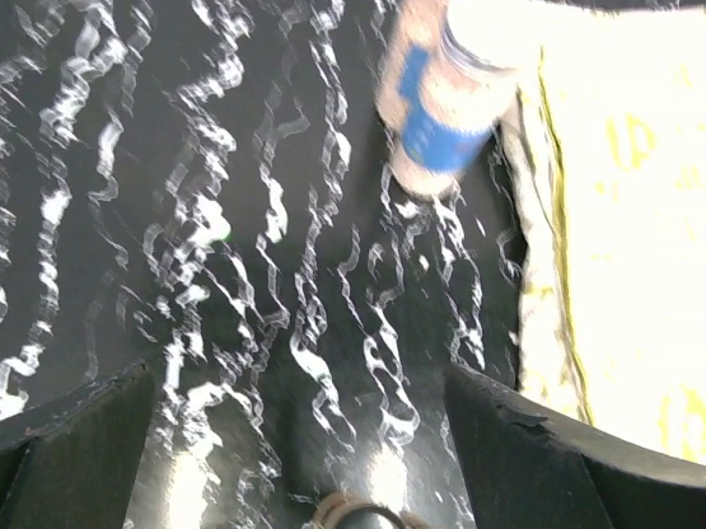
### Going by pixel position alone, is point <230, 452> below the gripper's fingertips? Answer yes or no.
yes

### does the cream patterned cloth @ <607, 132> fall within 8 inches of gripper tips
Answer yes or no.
no

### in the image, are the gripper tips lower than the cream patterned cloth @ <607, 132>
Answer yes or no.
yes

